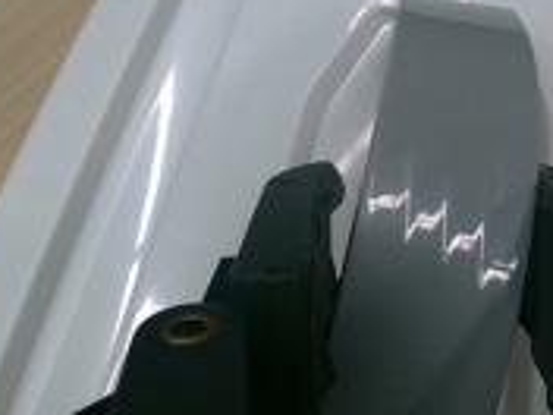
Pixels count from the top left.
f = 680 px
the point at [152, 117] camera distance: 8.3 inches
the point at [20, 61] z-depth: 13.8 inches
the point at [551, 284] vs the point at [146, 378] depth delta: 0.8 inches
